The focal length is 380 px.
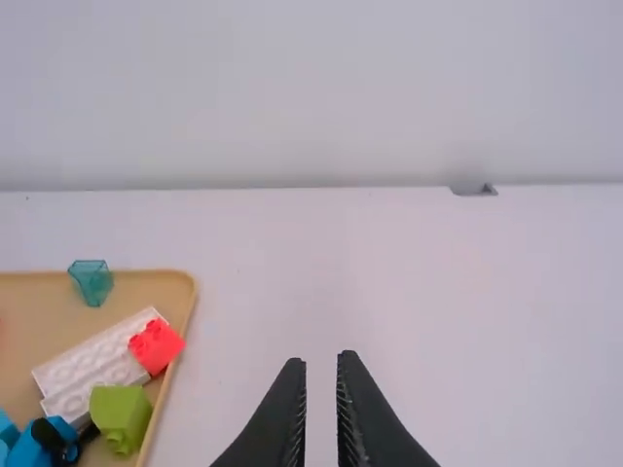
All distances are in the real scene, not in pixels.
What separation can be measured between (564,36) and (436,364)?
453 millimetres

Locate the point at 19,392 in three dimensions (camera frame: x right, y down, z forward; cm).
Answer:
(-22.4, 11.6, 28.1)

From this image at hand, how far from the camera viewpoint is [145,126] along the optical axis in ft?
1.73

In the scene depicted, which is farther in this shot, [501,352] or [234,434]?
[501,352]

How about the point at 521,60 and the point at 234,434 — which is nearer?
the point at 234,434

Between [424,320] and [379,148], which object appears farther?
[379,148]

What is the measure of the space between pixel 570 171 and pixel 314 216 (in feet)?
1.38

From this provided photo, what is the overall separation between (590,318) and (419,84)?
345 mm

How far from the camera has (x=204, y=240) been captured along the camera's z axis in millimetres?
450

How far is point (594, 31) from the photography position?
47.8 cm

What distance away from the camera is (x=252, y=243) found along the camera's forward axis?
44.7 centimetres

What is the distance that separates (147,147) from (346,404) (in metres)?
0.56

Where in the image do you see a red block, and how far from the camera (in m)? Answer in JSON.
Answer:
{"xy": [156, 345], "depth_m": 0.291}

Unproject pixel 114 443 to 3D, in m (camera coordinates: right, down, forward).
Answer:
(-0.131, 0.132, 0.240)

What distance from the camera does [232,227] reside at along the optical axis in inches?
18.69

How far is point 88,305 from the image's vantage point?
0.36 metres

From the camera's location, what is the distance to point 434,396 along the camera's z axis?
287 millimetres

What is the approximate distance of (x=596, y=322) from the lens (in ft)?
1.15
